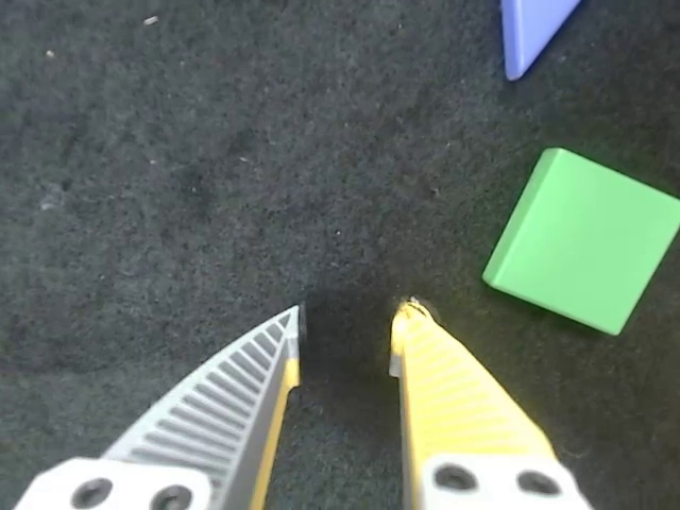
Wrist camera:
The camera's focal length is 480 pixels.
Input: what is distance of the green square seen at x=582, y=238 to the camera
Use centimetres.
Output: ~12.6 cm
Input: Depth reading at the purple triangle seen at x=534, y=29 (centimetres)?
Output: ~11.8 cm
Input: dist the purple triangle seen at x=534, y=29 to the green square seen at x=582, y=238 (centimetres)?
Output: ~5.4 cm
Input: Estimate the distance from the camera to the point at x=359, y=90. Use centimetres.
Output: ~12.8 cm
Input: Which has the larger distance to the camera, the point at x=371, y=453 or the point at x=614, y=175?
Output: the point at x=371, y=453
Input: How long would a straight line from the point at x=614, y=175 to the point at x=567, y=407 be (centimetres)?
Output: ~7.0 cm
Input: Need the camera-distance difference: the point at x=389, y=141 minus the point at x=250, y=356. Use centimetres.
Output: ~2.0 cm
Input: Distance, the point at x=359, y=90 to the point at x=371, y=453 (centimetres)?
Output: ~10.9 cm
